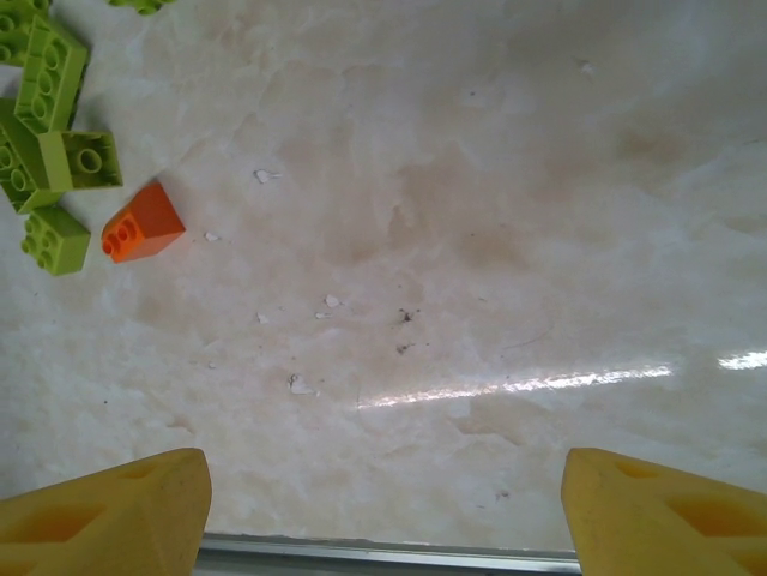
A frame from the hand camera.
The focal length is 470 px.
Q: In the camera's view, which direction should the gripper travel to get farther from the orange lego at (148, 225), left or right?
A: right
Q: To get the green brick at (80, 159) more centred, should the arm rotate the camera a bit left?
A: yes
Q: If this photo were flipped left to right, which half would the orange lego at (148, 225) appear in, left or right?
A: right
